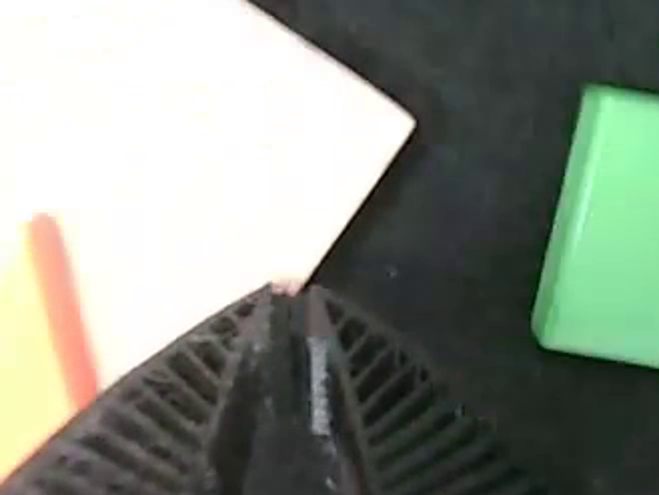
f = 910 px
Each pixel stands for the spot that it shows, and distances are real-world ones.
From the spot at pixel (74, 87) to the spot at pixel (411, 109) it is 5 centimetres.
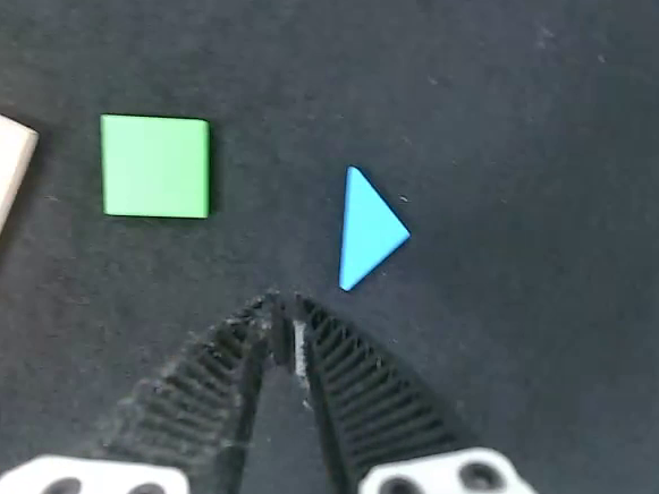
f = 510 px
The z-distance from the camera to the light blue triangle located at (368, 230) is 20 centimetres.
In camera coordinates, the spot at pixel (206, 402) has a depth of 9 centimetres.
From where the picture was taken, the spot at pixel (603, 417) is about 25 centimetres away.
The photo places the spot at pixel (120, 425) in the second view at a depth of 9 centimetres.
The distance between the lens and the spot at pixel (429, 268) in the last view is 22 centimetres.
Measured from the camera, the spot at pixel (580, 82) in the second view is 22 centimetres away.
